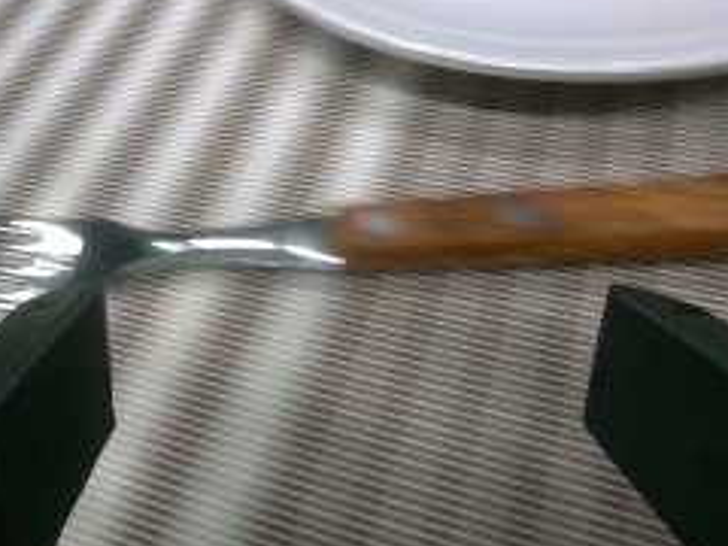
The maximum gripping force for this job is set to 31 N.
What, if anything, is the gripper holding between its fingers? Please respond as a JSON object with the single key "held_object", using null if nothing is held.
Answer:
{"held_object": null}
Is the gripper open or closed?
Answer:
The gripper is open.
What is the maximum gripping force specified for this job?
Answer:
The maximum gripping force specified for this job is 31 N.
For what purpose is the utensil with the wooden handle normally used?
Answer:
It is normally used for picking up and eating food.
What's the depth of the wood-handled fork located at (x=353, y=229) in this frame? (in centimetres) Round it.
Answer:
approximately 13 centimeters
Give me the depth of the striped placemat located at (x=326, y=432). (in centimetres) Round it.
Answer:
approximately 12 centimeters
